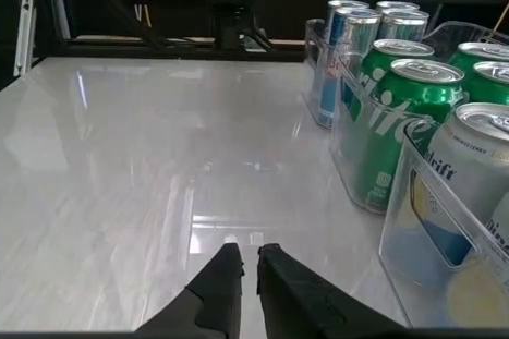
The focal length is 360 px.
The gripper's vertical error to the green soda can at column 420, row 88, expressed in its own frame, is 0.04 m up.
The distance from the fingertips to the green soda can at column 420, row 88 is 0.24 m.
